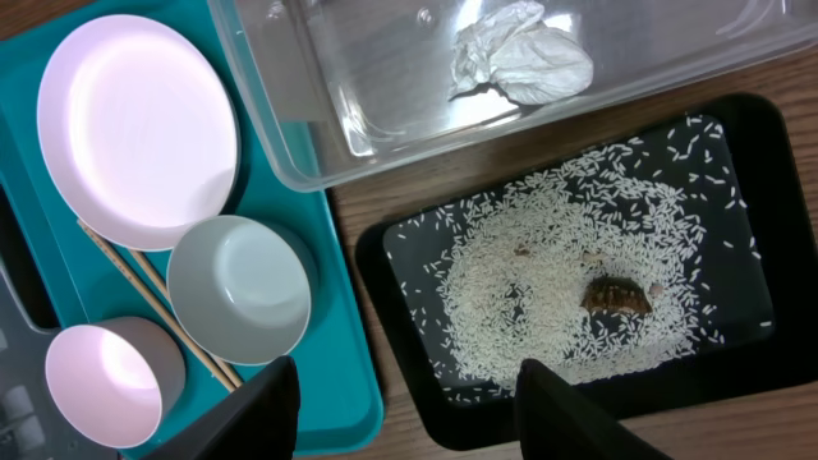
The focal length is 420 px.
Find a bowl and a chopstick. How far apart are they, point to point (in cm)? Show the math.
Bowl: pixel (237, 267), depth ≈ 35.7 cm
Chopstick: pixel (104, 244), depth ≈ 37.7 cm
Offset in the image plane ≈ 13.3 cm
Depth offset = 37.7 - 35.7 = 2.0 cm
Distance = √(offset in the image plane² + depth offset²) = √(13.3² + 2.0²) = 13.4 cm
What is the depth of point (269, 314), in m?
0.358
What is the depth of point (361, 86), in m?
0.306
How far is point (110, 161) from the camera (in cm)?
35.8
